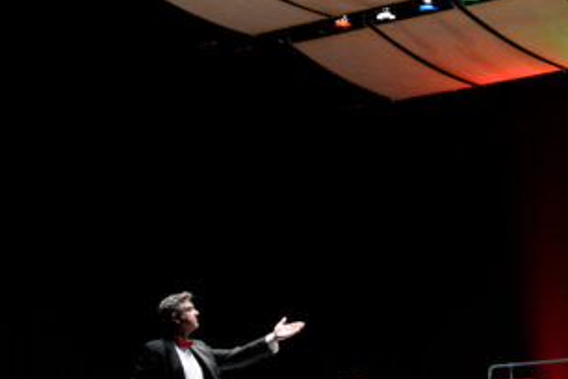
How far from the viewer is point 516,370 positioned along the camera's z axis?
1834cm

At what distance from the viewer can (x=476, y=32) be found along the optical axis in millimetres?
17630

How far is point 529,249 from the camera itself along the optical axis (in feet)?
61.1

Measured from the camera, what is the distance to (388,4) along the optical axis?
17425 millimetres

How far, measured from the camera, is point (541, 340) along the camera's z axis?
18188mm

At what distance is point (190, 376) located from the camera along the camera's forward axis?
9.56 metres

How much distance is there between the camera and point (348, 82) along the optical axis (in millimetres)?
19689

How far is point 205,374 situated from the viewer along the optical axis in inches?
381
